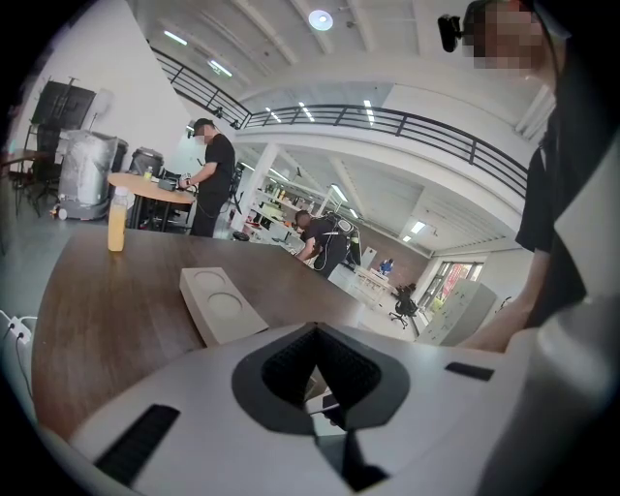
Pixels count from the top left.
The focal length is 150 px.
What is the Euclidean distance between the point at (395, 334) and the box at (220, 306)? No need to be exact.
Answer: 3.9 metres
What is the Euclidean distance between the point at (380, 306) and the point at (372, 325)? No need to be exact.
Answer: 1.5 metres
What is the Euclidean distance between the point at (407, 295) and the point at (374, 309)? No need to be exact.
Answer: 1.0 metres
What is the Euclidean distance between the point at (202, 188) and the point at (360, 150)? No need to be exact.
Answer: 2.3 metres
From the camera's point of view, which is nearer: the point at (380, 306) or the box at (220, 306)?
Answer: the box at (220, 306)
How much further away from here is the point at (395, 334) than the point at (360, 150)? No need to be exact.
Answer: 0.9 metres
